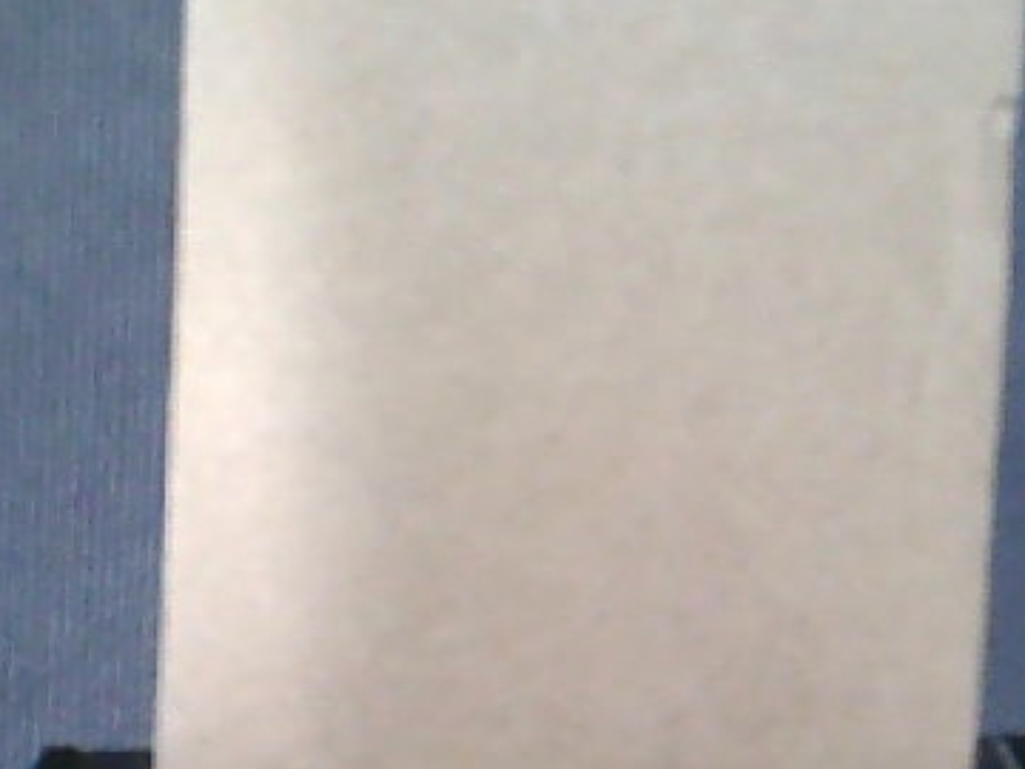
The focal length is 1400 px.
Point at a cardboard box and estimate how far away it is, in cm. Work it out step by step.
Pixel: (579, 474)
Opposite edges: (169, 482), (988, 517)
Apparent size = √((988 − 169)² + (517 − 482)²) = 820 px
True size ≈ 4.5 cm
Distance from the camera = focal length × true size / apparent size = 1400 × 4.5 / 820 = 7.7 cm
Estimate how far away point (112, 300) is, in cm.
26.0
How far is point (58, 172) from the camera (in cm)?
25.7
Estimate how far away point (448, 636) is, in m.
0.08
